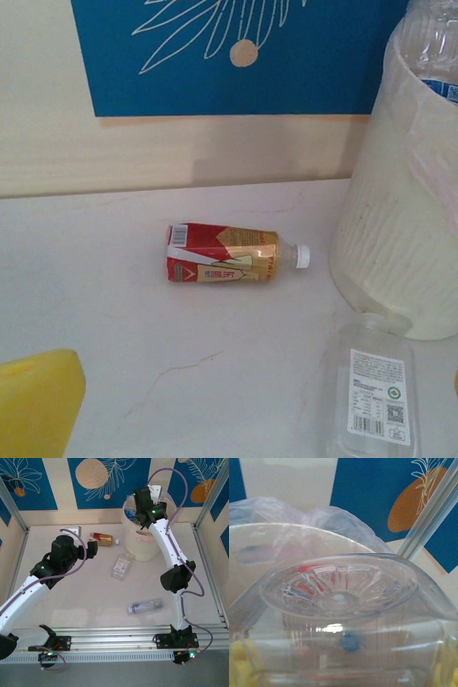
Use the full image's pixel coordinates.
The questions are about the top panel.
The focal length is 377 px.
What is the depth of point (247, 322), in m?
0.46
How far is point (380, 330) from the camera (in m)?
0.43
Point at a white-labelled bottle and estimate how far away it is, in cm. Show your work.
Location: (373, 391)
Opposite edges: (336, 385), (414, 385)
Apparent span = 414 - 336 = 78 px
Actual span ~ 8.2 cm
Distance from the camera = focal length * actual span / apparent span = 377 * 8.2 / 78 = 39.6 cm
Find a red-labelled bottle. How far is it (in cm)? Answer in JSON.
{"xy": [230, 254], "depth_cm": 45.2}
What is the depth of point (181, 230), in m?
0.46
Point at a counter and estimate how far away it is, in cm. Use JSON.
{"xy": [102, 316], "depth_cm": 43.8}
